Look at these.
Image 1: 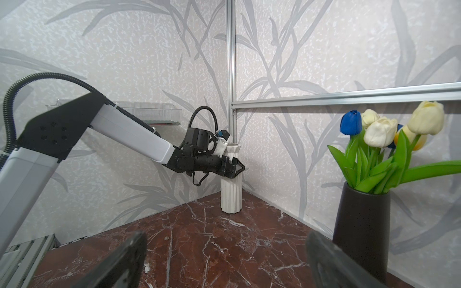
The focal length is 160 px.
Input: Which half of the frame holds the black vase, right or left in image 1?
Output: right
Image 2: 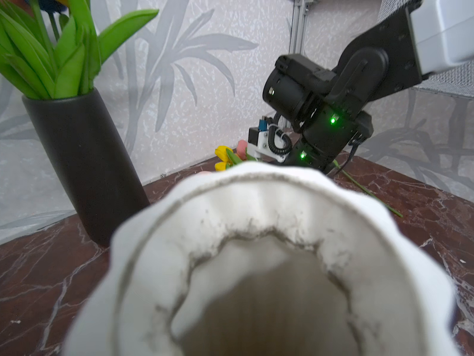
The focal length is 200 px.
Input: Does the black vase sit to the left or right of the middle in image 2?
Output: left
